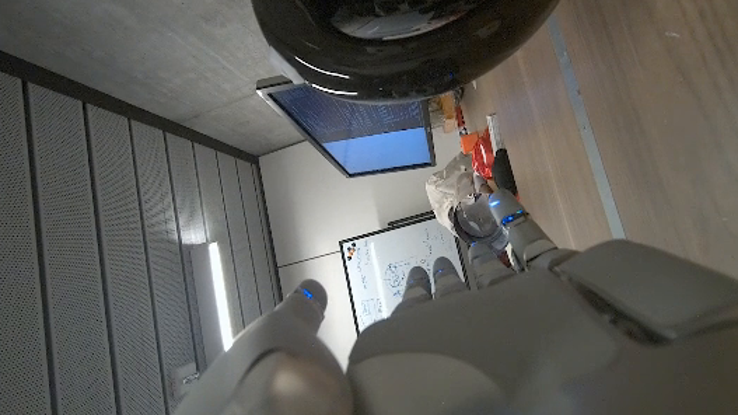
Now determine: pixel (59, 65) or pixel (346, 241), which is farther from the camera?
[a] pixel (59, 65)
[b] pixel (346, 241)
b
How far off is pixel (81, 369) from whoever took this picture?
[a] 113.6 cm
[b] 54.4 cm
a
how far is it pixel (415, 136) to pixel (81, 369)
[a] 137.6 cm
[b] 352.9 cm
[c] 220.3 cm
a
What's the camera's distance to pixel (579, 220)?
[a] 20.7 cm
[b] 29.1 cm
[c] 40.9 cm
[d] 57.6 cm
b
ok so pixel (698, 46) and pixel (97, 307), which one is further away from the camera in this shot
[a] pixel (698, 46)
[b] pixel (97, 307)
b
